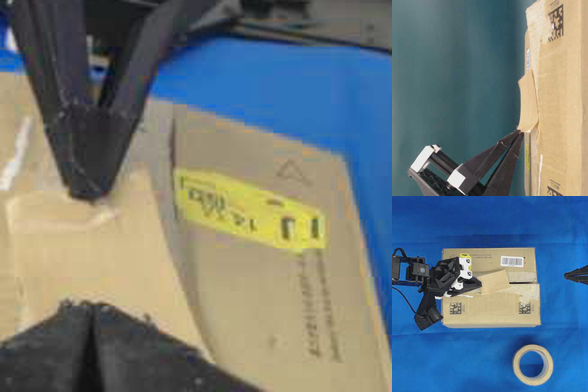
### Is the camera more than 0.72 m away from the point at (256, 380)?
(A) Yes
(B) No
(B)

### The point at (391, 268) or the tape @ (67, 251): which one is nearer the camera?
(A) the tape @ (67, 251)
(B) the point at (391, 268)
(A)

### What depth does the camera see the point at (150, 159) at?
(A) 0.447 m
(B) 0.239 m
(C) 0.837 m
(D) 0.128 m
(A)

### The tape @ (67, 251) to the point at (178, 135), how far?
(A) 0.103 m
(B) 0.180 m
(A)

